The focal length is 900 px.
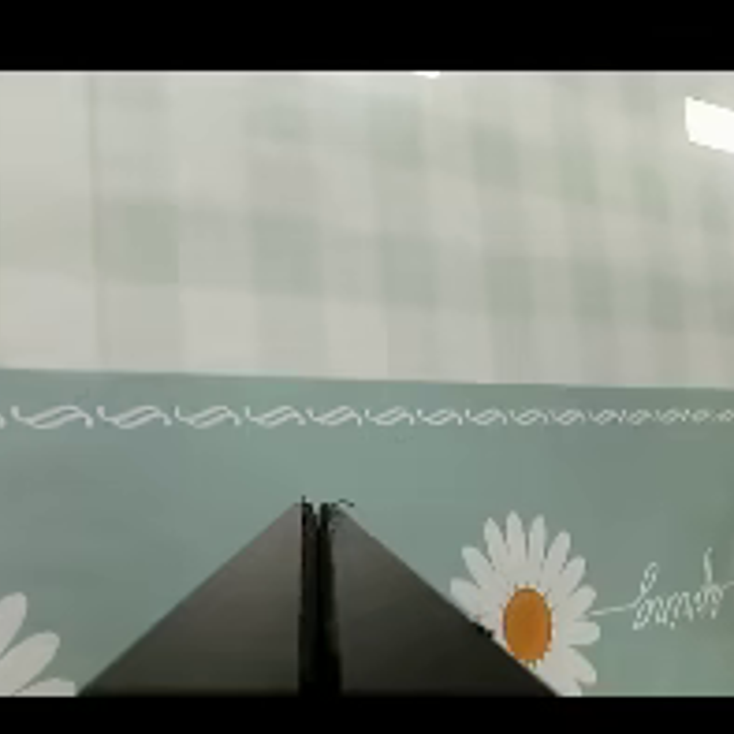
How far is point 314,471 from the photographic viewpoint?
41.1cm

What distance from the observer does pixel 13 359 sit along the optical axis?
33.4 cm

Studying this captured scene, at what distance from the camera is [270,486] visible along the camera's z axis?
394 millimetres

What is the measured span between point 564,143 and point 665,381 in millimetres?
168

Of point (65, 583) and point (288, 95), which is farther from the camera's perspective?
point (288, 95)

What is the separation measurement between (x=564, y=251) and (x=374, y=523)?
22.5 centimetres

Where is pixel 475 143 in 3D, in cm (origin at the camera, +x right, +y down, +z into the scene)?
(6.1, -12.8, 51.8)

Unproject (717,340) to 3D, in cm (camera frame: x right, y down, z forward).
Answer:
(24.6, -1.8, 64.2)

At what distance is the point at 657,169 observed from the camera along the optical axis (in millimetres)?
632

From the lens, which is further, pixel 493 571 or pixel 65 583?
pixel 493 571

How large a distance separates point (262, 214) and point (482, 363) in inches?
5.95

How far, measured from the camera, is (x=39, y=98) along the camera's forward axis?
0.36m

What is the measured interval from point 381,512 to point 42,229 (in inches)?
7.92

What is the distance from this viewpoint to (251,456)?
391mm

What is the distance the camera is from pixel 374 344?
0.45 meters

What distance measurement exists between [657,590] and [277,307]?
309 millimetres

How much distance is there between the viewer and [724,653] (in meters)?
0.58

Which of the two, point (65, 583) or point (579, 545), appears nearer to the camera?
point (65, 583)

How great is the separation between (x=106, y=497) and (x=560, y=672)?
27.7 centimetres

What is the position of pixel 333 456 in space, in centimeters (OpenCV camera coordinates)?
(-1.6, 4.2, 41.9)

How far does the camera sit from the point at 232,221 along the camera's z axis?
406mm
